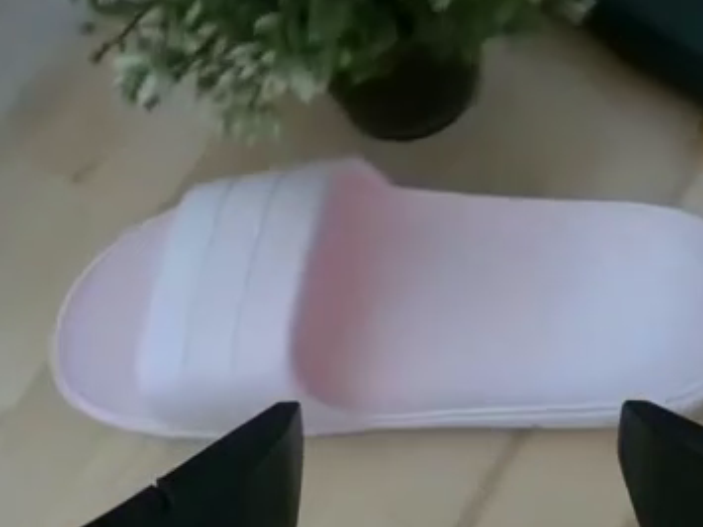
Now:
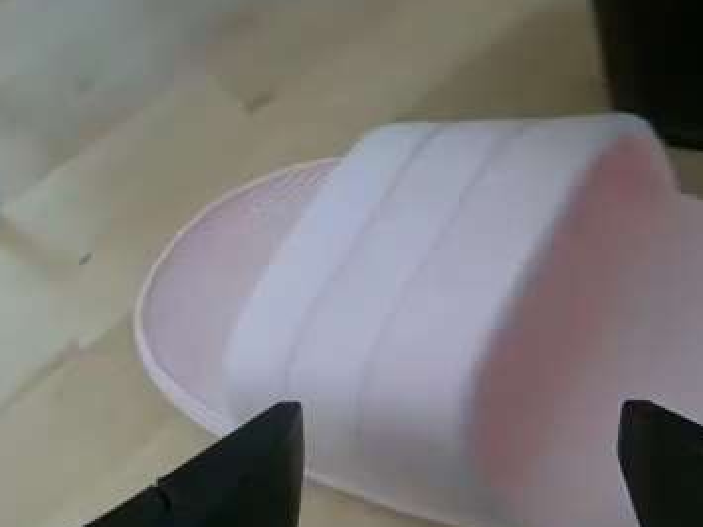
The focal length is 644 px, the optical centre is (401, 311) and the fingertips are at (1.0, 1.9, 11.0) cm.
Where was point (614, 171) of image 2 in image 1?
[346, 193]
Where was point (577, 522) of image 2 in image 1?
[386, 407]
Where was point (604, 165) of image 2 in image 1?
[338, 192]
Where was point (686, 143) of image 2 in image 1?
[394, 137]
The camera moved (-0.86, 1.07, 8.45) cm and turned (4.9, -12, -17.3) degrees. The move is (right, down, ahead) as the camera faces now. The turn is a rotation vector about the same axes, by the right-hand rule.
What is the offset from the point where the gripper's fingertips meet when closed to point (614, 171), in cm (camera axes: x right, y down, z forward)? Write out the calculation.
Same point in image 1: (346, 193)
Lens distortion: small
Corrected for the turn = (346, 193) rotated by (-4.9, 12, 17.3) degrees = (509, 257)
Disparity in x = 509 − 614 = -105 px
Pixels from centre = 509 − 401 = 108 px
Depth = (focal length × move right − pixels from centre × move ahead) ÷ disparity = (644 × (-0.86) − 108 × 8.45) ÷ (-105) = (-553.84 − 912.6) ÷ (-105) = -1466.44 ÷ (-105) = 14.0 cm
Right of the camera = (x − centre x) × depth ÷ focal length = (614 − 401) × 14.0 ÷ 644 = 4.6 cm
Down from the camera = (y − centre y) × depth ÷ focal length = (171 − 311) × 14.0 ÷ 644 = -3.0 cm
From the fingertips = (right, down, depth) − fingertips = (4.6, -3.0, 14.0) − (1.0, 1.9, 11.0) = (3.6, -4.9, 3.0) cm
Between the fingers? no
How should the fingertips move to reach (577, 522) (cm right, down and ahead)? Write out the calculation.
Same point in image 1: (386, 407)
Lens distortion: small
Corrected for the turn = (386, 407) rotated by (-4.9, 12, 17.3) degrees = (484, 477)
Disparity in x = 484 − 577 = -93 px
Pixels from centre = 484 − 401 = 83 px
Depth = (focal length × move right − pixels from centre × move ahead) ÷ disparity = (644 × (-0.86) − 83 × 8.45) ÷ (-93) = (-553.84 − 701.35) ÷ (-93) = -1255.19 ÷ (-93) = 13.5 cm
Right of the camera = (x − centre x) × depth ÷ focal length = (577 − 401) × 13.5 ÷ 644 = 3.7 cm
Down from the camera = (y − centre y) × depth ÷ focal length = (522 − 311) × 13.5 ÷ 644 = 4.4 cm
From the fingertips = (right, down, depth) − fingertips = (3.7, 4.4, 13.5) − (1.0, 1.9, 11.0) = (2.7, 2.5, 2.5) cm
Between the fingers? no
